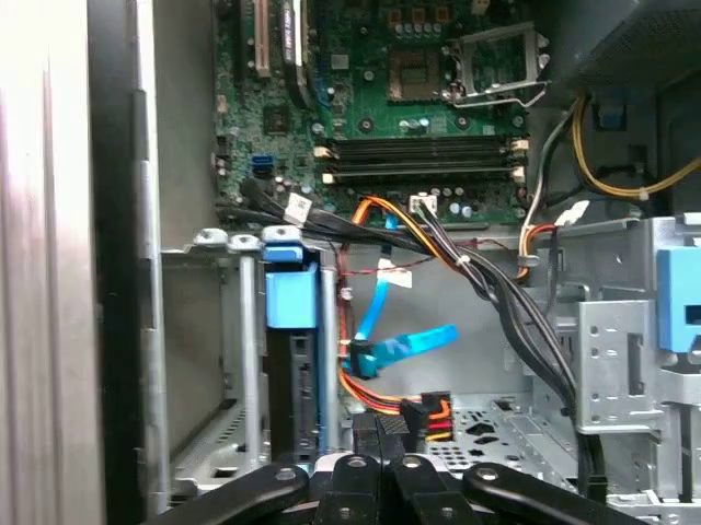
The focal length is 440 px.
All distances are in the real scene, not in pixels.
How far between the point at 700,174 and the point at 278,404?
1.037 feet

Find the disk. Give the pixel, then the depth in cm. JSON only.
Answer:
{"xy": [292, 383], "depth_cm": 21.0}

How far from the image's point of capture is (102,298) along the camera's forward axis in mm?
191

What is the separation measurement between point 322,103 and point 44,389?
34.0cm

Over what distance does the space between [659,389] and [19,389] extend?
1.530 feet

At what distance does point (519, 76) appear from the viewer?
0.324 m

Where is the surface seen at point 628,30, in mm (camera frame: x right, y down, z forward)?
(151, -128, 232)

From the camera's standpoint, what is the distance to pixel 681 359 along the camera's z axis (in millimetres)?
193

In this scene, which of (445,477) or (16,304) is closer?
(445,477)

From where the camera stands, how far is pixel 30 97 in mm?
371

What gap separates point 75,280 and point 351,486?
1.179ft

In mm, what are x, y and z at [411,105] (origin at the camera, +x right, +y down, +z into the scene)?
(50, -127, 340)

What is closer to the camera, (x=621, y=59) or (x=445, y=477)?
(x=445, y=477)

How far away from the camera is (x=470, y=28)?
13.16 inches

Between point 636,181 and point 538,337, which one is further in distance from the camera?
point 636,181

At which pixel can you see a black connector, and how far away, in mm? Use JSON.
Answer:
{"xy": [418, 413], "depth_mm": 177}

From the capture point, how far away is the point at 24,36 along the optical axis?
370 mm

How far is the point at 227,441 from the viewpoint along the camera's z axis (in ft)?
0.842

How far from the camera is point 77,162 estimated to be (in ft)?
1.214
